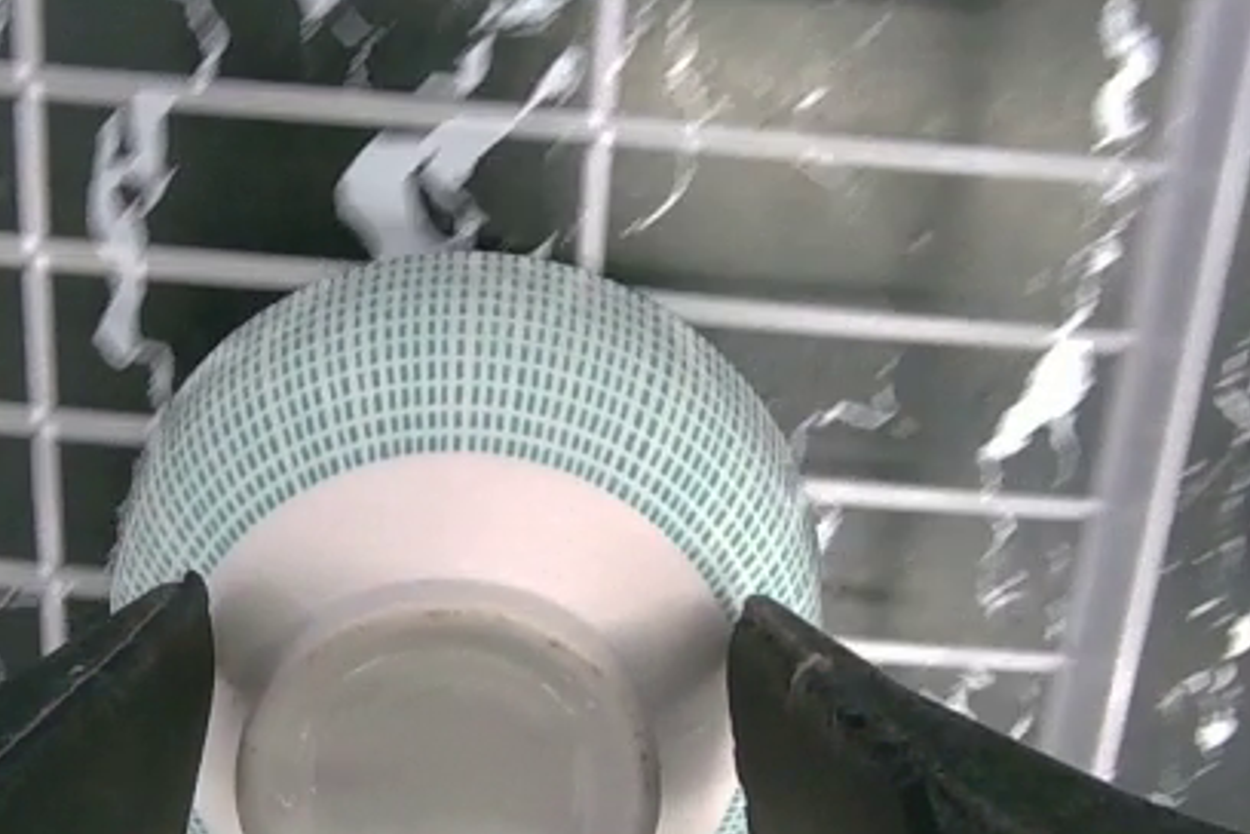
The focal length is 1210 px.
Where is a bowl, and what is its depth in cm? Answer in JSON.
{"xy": [479, 498], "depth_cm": 13.6}
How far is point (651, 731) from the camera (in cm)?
13.4
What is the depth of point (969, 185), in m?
0.219
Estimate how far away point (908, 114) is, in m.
0.215
